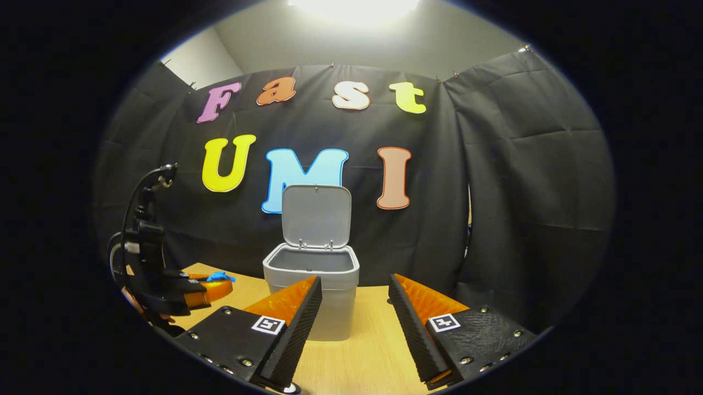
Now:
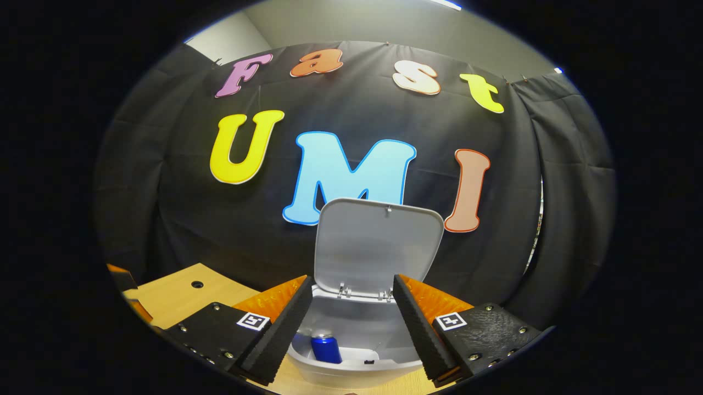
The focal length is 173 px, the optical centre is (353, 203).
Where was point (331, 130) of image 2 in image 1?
[289, 146]
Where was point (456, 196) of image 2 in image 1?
[383, 182]
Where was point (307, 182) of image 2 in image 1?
[276, 184]
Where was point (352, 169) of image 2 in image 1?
[305, 172]
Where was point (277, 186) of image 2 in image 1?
[255, 189]
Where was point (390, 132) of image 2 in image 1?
[330, 143]
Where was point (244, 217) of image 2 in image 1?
[233, 215]
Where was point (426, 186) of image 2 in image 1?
[358, 178]
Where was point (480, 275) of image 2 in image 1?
[424, 243]
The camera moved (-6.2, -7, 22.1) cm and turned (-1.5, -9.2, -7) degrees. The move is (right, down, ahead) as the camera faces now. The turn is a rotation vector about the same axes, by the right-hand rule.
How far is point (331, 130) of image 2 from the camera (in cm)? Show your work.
Match in image 1: (289, 146)
Lens distortion: too large to triangulate
Depth by eye ≈ 46.6 cm
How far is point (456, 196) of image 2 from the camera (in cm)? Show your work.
Match in image 1: (383, 182)
Lens distortion: too large to triangulate
Depth by eye ≈ 46.6 cm
